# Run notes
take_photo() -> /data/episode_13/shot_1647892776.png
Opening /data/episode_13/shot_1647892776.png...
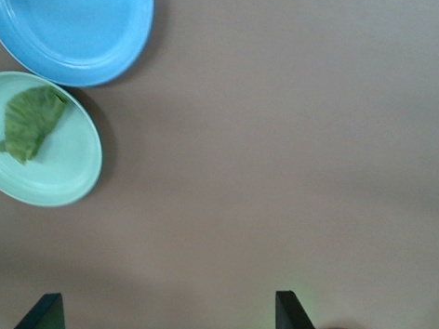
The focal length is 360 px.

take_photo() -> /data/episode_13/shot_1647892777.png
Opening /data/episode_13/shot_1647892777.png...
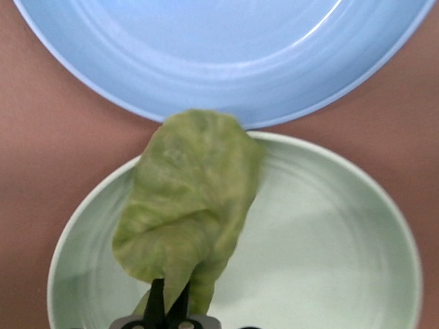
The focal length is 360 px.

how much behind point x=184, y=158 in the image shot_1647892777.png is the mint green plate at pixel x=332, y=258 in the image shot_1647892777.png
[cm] 5.2 cm
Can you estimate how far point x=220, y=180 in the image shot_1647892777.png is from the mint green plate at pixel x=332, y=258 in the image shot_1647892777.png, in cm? 9.3 cm
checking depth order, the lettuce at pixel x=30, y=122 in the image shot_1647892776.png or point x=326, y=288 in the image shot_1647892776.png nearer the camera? the lettuce at pixel x=30, y=122 in the image shot_1647892776.png
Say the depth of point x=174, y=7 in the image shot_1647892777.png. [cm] 16.9 cm
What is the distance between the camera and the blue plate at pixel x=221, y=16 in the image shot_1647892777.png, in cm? 17.1 cm
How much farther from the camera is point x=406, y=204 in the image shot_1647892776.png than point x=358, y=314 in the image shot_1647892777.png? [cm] 29.4 cm
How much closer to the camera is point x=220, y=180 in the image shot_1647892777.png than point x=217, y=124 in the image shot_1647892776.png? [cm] 30.9 cm
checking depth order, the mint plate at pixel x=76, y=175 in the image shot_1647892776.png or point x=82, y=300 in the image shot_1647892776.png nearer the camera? the mint plate at pixel x=76, y=175 in the image shot_1647892776.png
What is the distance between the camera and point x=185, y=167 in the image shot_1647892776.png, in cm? 49.7 cm
